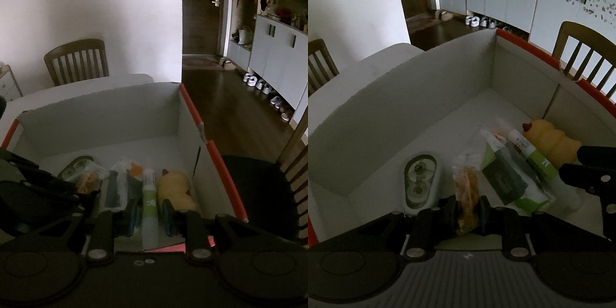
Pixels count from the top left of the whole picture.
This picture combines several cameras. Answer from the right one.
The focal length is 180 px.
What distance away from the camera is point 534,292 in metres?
0.04

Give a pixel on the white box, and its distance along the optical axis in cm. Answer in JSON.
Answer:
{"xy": [398, 113], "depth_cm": 18.2}

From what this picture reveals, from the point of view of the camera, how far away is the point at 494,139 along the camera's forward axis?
16.9 cm

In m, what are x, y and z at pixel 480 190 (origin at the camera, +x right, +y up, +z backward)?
(0.018, -0.037, -0.179)

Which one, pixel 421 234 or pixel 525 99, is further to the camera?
pixel 525 99

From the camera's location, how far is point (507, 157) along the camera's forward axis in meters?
0.16

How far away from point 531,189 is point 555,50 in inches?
27.60

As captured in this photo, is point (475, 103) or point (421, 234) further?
point (475, 103)

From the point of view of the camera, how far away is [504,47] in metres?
0.19

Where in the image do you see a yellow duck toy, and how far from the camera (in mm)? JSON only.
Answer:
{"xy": [552, 142], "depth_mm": 176}

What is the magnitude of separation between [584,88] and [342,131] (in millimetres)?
241

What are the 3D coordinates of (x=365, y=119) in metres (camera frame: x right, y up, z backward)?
(-0.096, 0.034, -0.154)

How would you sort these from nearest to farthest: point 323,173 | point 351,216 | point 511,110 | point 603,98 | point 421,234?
1. point 421,234
2. point 603,98
3. point 323,173
4. point 351,216
5. point 511,110

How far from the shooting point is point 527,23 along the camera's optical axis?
134.4 cm

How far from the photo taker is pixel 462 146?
0.23 m

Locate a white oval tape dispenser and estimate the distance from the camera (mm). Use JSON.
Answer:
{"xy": [421, 185], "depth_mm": 175}

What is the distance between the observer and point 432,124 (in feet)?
0.78

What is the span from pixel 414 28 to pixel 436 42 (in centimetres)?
59.7

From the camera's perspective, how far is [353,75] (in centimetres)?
31.9

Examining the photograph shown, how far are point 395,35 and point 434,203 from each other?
47.03 inches
